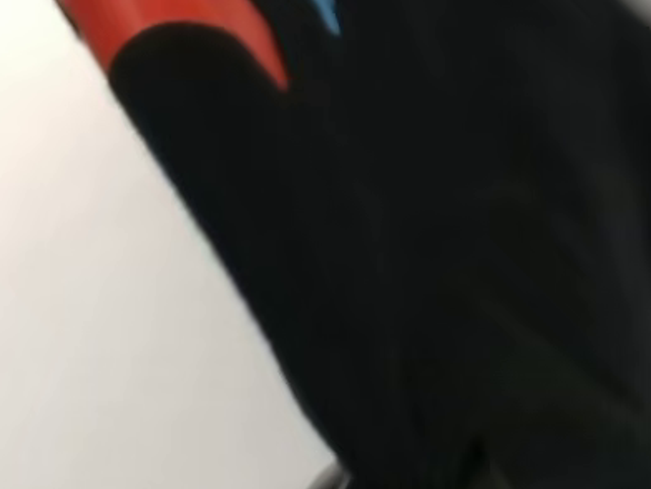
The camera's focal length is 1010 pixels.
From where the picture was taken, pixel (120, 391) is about 35 cm away.
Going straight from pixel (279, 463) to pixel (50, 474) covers 8 cm.
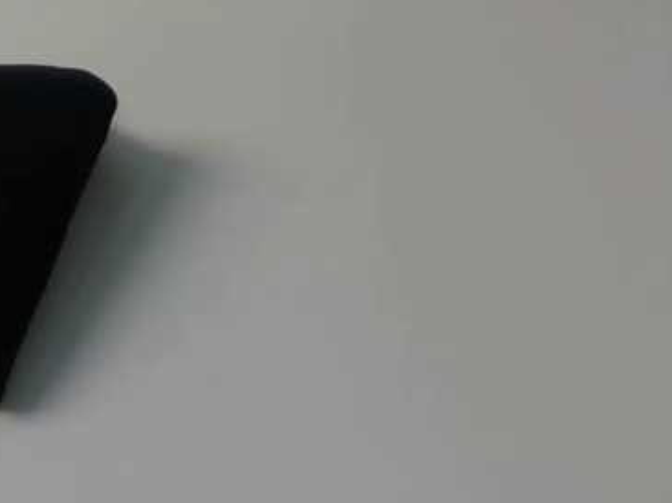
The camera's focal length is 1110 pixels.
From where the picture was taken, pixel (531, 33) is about 59 cm away.
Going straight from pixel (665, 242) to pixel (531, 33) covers 15 cm.
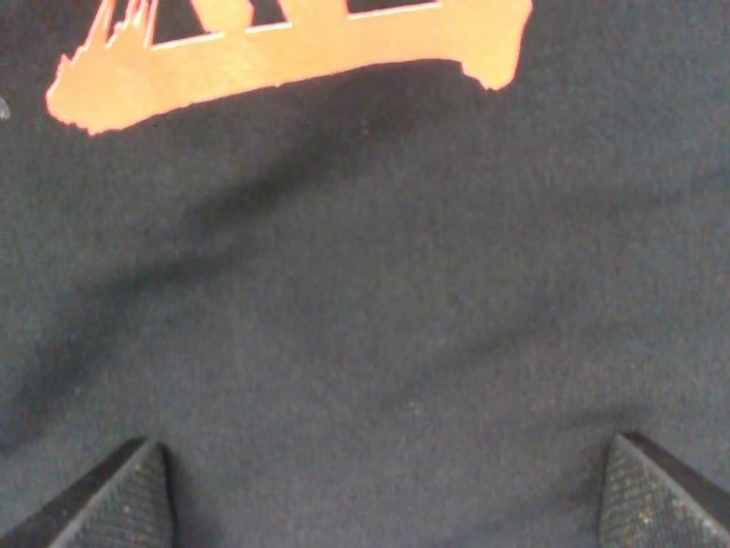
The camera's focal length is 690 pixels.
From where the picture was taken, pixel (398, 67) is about 10 cm away.
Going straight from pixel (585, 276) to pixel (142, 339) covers 7 cm.
